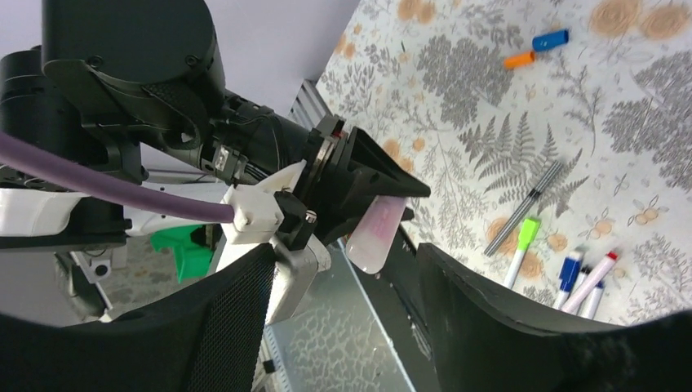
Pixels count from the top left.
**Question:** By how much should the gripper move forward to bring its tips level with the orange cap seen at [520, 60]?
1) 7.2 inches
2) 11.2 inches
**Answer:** 2)

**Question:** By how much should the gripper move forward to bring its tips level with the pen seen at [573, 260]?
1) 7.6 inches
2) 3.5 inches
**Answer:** 2)

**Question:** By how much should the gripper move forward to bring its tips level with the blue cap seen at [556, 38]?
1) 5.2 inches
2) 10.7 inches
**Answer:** 2)

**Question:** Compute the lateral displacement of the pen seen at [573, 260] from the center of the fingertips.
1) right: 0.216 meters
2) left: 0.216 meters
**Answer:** 1)

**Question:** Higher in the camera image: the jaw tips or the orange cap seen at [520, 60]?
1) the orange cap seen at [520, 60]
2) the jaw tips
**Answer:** 1)

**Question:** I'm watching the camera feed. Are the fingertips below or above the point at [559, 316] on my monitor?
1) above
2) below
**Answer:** 1)

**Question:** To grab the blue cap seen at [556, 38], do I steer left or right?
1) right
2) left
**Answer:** 1)

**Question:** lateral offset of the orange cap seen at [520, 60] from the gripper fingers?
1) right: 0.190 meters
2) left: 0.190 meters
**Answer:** 1)

